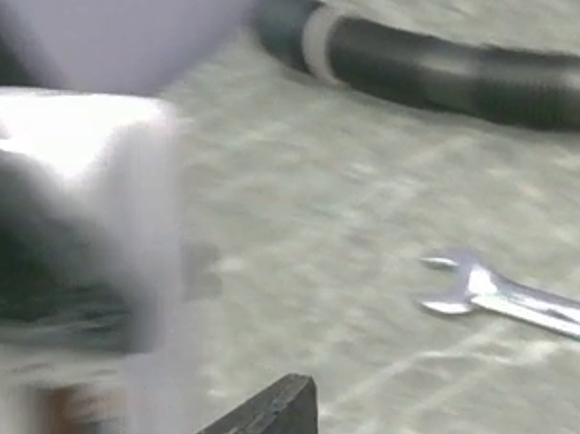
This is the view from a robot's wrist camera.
nearest to cam (the point at (372, 316)|the point at (133, 8)) = the point at (372, 316)
closest to lens, the point at (573, 268) or the point at (548, 12) = the point at (573, 268)
the point at (418, 169) depth = 551 mm
which nearer the point at (282, 46) vs the point at (554, 312) = the point at (554, 312)
